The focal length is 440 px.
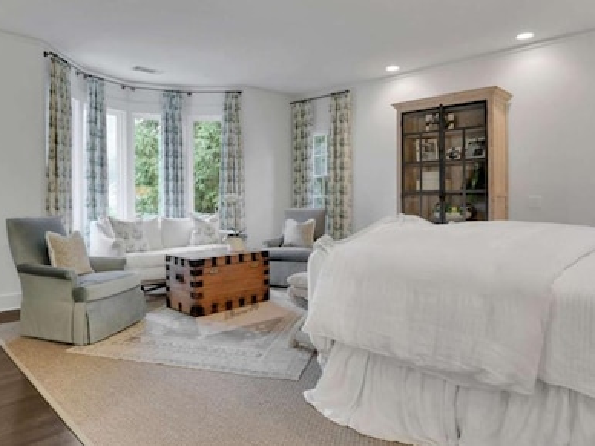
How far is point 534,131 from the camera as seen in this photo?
15.6 feet

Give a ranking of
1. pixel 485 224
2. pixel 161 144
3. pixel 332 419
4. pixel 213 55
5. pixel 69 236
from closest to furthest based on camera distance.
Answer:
pixel 332 419 < pixel 485 224 < pixel 69 236 < pixel 213 55 < pixel 161 144

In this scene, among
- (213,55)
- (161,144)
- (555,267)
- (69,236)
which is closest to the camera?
(555,267)

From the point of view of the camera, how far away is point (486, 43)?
464cm

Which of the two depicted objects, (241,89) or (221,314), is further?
(241,89)

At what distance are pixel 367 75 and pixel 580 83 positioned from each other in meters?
2.42

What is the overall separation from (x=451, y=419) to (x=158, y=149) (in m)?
5.44

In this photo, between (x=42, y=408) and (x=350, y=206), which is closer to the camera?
(x=42, y=408)

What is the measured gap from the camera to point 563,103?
456 centimetres

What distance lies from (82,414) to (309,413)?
1177 millimetres

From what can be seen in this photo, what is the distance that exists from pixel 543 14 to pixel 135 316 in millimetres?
4470

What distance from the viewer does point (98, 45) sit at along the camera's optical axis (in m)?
4.44

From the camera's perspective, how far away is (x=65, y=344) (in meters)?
3.30

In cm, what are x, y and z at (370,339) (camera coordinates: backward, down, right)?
(-213, 54, 34)

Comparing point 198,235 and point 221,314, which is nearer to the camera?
point 221,314

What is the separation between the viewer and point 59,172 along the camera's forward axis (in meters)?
4.64

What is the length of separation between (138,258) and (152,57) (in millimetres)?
2334

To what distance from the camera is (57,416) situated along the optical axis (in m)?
2.28

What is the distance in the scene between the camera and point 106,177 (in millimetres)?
5578

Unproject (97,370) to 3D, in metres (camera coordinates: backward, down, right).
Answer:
(-2.82, 0.94, -1.30)

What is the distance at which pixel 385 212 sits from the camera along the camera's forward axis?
5.99 metres

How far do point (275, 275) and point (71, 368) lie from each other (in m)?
2.83

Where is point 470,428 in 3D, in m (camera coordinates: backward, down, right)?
(-1.96, 0.86, 0.72)
